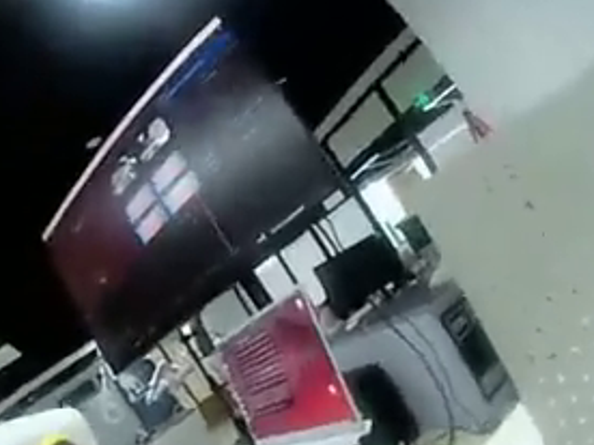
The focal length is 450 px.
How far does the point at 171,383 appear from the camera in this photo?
4.636 metres

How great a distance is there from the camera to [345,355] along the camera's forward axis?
9.267 feet

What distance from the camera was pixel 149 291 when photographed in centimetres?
77.1

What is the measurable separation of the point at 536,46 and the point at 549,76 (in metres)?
0.202

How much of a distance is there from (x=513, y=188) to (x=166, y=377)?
495.5 centimetres

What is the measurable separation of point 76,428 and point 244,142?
54.2cm

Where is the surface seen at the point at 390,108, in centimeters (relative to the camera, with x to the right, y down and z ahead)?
(85.3, -110.7, 418.3)

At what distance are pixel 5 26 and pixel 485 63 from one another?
8.725 feet

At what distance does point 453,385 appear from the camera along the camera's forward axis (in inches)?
94.35

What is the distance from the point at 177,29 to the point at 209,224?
216.2 cm

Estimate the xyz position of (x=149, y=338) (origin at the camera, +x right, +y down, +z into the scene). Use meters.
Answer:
(-0.273, 0.203, 0.789)

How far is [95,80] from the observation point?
2.421 metres

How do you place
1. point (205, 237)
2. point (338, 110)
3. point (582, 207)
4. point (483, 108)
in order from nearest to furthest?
1. point (582, 207)
2. point (205, 237)
3. point (483, 108)
4. point (338, 110)

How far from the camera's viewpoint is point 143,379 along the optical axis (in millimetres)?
5130

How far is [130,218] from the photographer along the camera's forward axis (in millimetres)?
768

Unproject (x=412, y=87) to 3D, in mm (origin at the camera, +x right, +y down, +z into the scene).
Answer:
(1002, -1272, 3949)

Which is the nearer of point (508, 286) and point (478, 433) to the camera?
point (508, 286)

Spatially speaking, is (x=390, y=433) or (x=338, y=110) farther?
(x=338, y=110)

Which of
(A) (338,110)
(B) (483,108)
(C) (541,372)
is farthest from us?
(A) (338,110)

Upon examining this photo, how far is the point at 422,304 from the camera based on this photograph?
96.96 inches

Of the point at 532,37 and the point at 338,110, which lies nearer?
the point at 532,37

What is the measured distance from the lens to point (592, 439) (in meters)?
0.331

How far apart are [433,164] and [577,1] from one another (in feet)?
7.259
